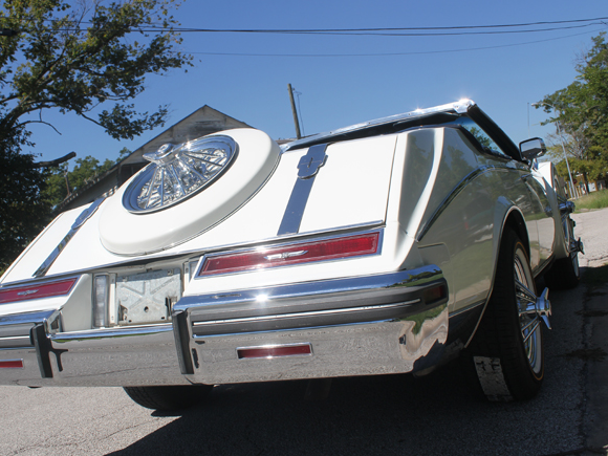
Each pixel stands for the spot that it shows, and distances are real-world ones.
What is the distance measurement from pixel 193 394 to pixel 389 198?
6.99 feet

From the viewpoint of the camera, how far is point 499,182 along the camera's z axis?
275 cm

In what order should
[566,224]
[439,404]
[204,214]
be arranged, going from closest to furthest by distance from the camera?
[204,214] → [439,404] → [566,224]

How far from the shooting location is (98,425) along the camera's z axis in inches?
125

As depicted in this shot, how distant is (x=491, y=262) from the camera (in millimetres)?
2265

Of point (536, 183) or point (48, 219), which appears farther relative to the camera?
point (48, 219)

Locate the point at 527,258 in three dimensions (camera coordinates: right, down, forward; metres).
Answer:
(1.25, 0.17, 2.92)

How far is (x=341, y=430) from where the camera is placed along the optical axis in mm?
2505

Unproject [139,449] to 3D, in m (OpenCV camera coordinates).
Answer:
(-0.87, 1.17, 2.67)

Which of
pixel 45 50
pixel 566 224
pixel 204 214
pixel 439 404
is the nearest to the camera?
pixel 204 214

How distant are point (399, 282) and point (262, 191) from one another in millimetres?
856

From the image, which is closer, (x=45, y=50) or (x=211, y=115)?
(x=45, y=50)

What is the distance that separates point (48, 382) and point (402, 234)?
1596 millimetres

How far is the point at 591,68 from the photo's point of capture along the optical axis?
2796 centimetres

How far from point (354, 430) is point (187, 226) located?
4.18 ft

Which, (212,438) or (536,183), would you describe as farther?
(536,183)

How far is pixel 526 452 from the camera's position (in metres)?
2.03

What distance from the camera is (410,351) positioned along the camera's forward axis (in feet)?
5.22

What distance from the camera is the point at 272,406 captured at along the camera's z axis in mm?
3046

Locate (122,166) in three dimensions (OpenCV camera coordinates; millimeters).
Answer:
(-5530, -1881, 15285)

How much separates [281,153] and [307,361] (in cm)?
117

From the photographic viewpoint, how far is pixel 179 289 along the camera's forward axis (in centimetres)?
212

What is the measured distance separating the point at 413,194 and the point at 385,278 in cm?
43
